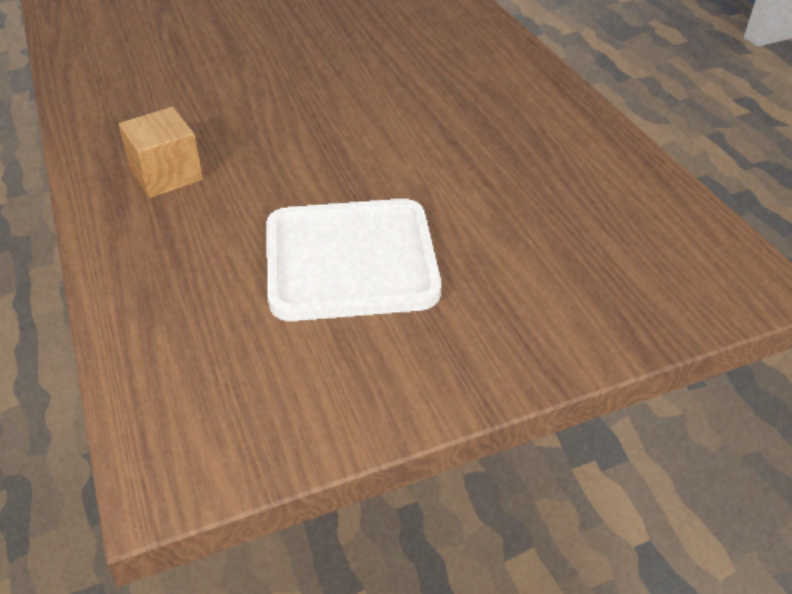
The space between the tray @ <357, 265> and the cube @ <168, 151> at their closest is 0.086 m.
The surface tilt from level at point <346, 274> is 0°.
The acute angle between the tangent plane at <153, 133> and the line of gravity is 90°.
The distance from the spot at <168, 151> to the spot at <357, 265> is 0.184 m.
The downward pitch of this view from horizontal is 46°.
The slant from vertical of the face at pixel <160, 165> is 0°.
